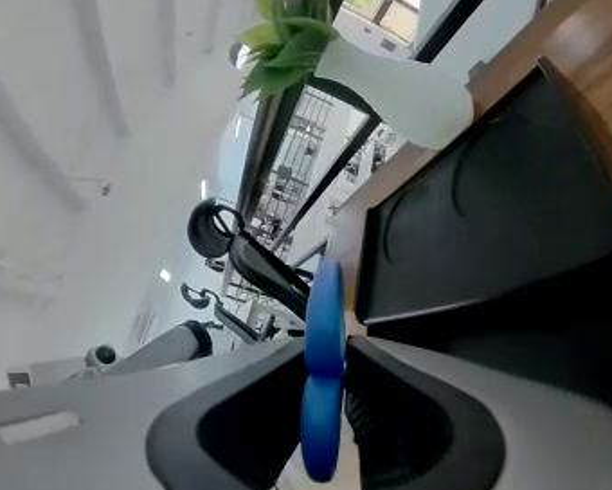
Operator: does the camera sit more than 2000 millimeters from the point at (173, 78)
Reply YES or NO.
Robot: YES
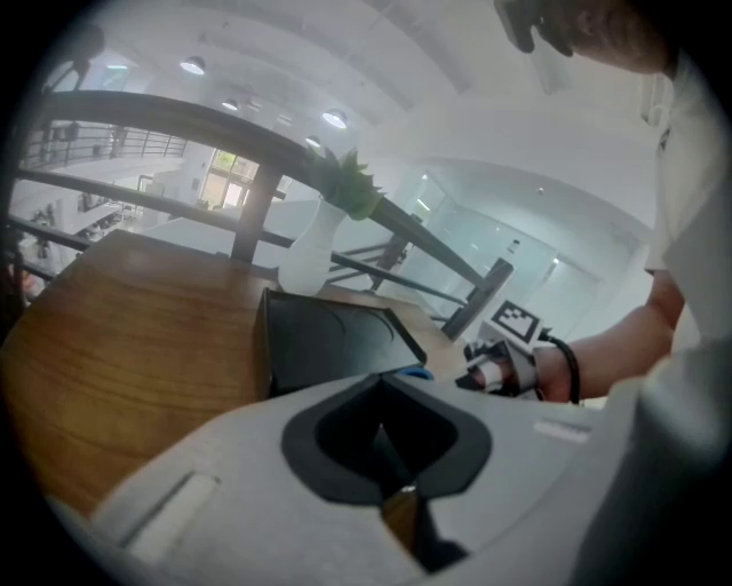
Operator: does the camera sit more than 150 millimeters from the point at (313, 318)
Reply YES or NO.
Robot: YES
